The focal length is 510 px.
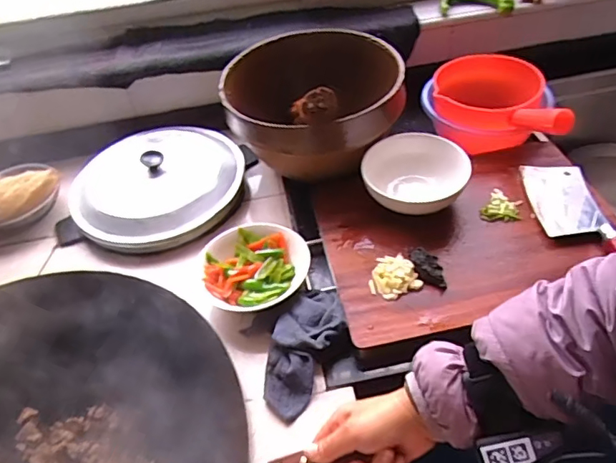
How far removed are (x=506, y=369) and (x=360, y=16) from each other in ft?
2.474

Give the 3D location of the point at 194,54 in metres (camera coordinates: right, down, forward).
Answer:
(-0.198, -0.308, 0.888)

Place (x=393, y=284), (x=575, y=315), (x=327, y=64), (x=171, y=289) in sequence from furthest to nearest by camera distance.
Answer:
(x=327, y=64), (x=171, y=289), (x=393, y=284), (x=575, y=315)

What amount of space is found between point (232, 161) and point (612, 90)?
28.86 inches

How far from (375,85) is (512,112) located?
0.220m

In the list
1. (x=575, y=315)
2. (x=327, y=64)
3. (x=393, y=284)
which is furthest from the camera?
(x=327, y=64)

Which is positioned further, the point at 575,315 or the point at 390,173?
the point at 390,173

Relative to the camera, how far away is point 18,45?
0.918m

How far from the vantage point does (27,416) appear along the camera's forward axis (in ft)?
2.407

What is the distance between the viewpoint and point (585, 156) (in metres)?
1.003

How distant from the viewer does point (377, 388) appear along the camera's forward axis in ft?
1.957

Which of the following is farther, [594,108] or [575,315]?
[594,108]

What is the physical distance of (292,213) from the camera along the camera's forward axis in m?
0.805

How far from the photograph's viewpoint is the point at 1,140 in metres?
0.918

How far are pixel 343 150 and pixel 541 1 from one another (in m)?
0.532

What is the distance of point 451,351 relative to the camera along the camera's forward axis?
42.7cm

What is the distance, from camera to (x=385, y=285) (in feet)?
2.106

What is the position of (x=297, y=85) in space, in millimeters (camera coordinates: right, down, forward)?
(-17, -251, 878)

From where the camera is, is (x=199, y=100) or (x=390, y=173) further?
(x=199, y=100)

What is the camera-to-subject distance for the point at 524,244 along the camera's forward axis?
672mm

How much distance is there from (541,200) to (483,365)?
401 millimetres

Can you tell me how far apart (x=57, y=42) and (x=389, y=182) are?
25.65 inches

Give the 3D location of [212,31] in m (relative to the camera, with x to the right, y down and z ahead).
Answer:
(-0.174, -0.362, 0.927)
